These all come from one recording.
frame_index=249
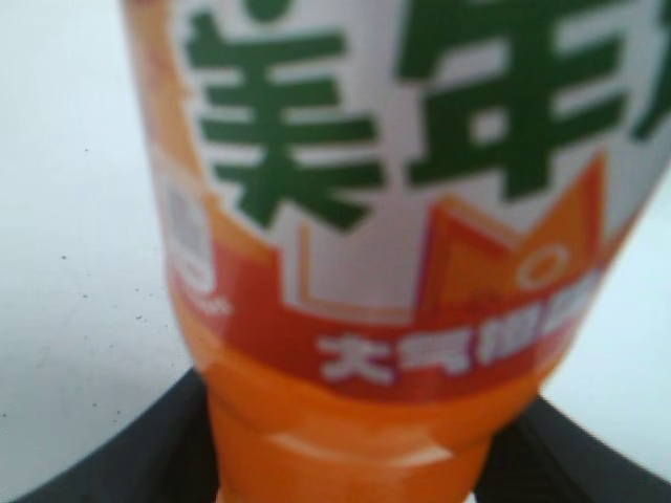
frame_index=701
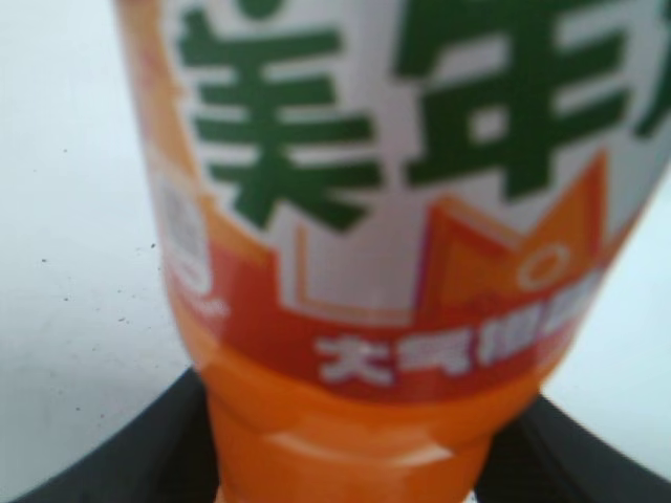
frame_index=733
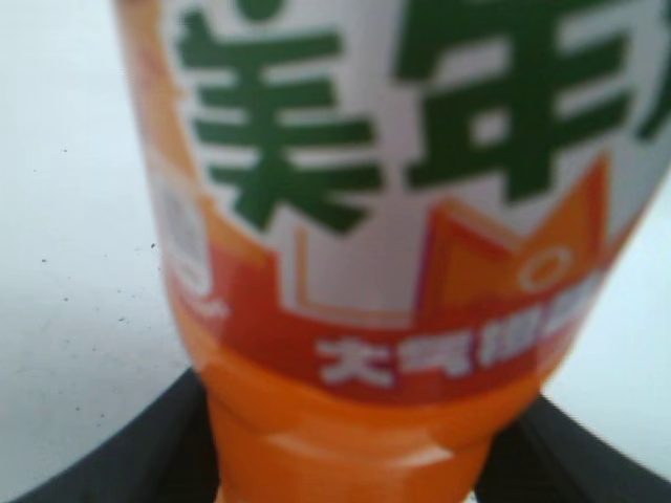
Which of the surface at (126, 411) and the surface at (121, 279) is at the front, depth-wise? The surface at (126, 411)
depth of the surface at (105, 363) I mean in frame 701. 18.5 centimetres
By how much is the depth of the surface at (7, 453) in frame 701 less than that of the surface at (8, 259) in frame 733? 4.4 centimetres
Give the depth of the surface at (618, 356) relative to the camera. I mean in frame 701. 20.4 centimetres
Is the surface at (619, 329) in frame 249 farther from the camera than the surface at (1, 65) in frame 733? No
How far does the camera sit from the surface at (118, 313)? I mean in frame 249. 19.9 centimetres
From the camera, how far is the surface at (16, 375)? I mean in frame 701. 18.2 centimetres
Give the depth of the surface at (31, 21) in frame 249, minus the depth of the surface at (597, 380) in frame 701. 4.7 centimetres
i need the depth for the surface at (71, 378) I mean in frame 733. 18.1 centimetres
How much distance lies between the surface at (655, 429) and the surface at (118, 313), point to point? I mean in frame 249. 20.6 centimetres
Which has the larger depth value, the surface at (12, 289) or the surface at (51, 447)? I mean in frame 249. The surface at (12, 289)
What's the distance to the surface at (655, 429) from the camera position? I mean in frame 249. 19.2 centimetres
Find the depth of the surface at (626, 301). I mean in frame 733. 21.4 centimetres
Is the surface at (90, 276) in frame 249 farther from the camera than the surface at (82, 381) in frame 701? Yes
